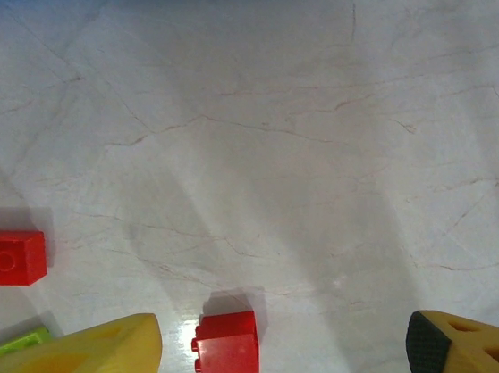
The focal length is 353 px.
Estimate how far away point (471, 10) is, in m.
0.235
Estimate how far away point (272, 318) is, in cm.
26.3
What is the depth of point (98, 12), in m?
0.222
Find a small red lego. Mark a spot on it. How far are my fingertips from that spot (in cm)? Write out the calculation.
Where the fingertips would meet: pixel (285, 331), depth ~ 9.3 cm
Small red lego: pixel (227, 343), depth ~ 23.2 cm
Ahead = object depth - fingertip depth = 23.2 - 9.3 = 13.9 cm
Right of the fingertips ~ -3.6 cm
Down from the fingertips ~ 6.1 cm
Straight-line distance = sqrt(ahead**2 + right**2 + down**2) = sqrt(13.9**2 + (-3.6)**2 + 6.1**2) = 15.6 cm
